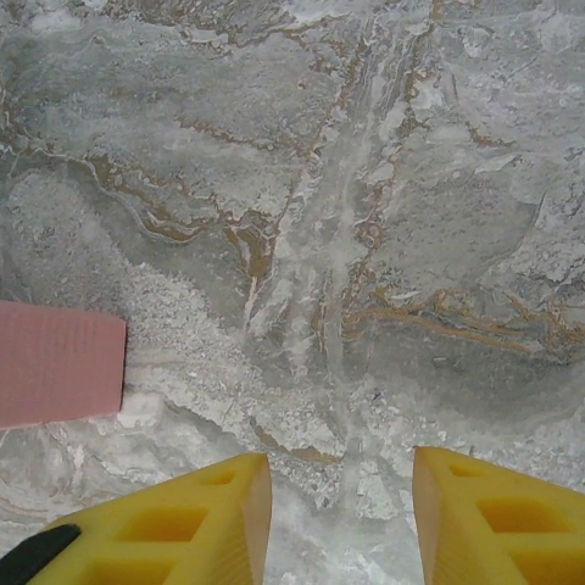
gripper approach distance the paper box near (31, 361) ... 7.1 cm
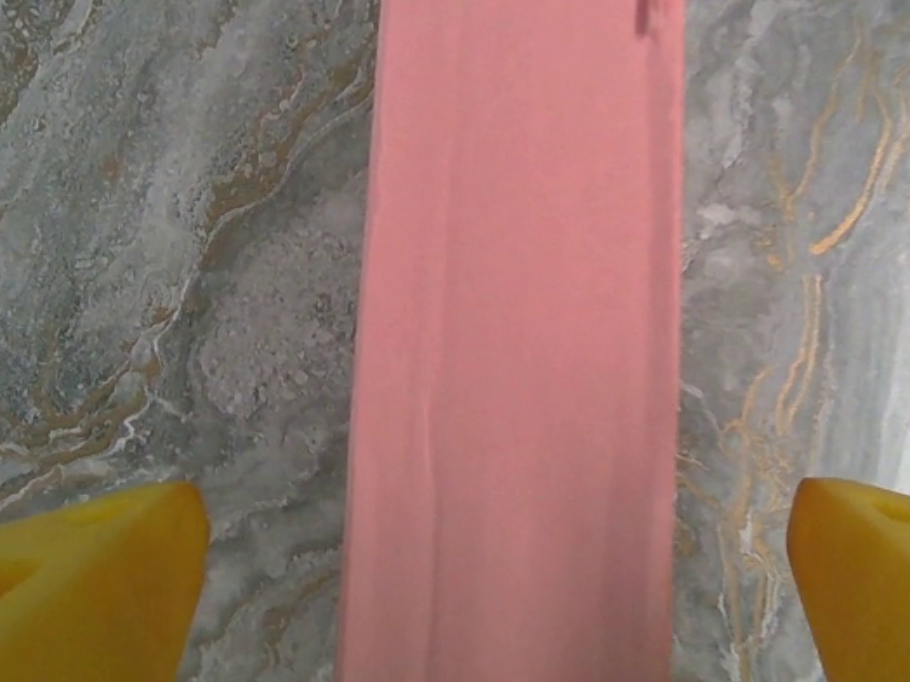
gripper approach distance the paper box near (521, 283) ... 0.8 cm
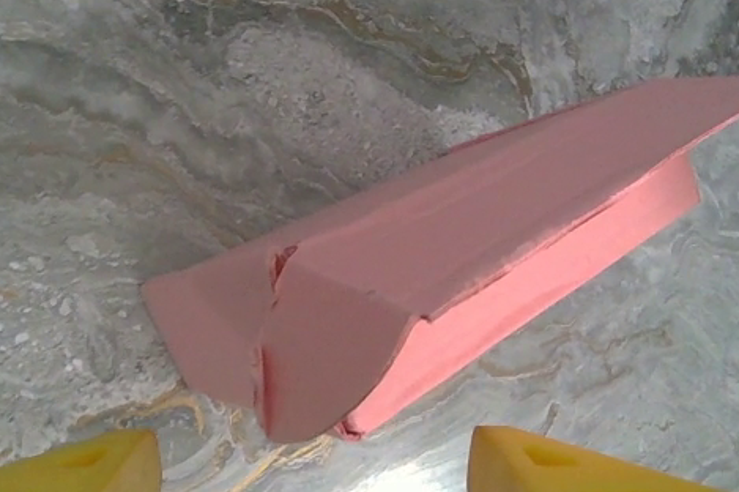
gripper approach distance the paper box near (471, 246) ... 3.1 cm
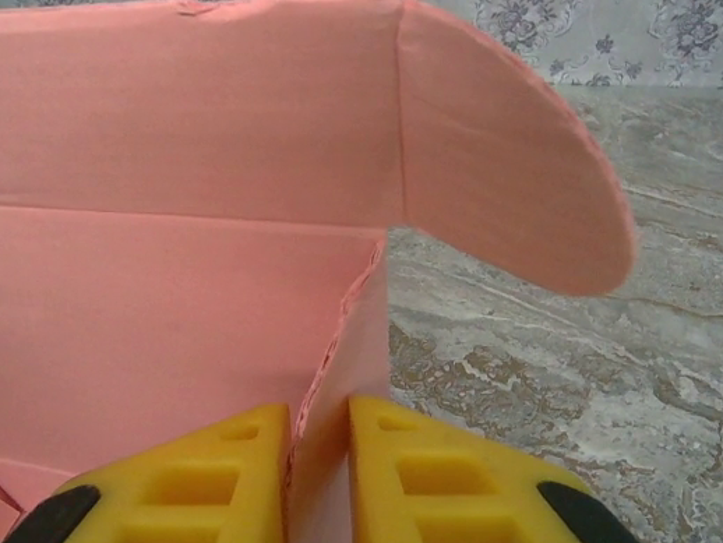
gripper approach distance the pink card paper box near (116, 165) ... 1.5 cm
